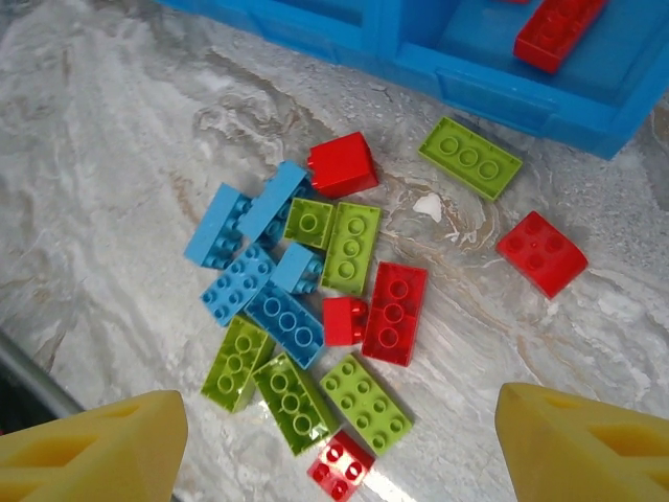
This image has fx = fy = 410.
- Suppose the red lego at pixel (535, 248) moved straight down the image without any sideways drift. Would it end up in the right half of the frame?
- Yes.
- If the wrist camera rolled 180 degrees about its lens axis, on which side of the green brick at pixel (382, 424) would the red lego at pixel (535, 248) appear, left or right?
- Left.
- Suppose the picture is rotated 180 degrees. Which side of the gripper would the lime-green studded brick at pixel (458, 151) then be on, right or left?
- Left.
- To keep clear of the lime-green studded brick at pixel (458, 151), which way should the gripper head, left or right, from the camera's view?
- Left.
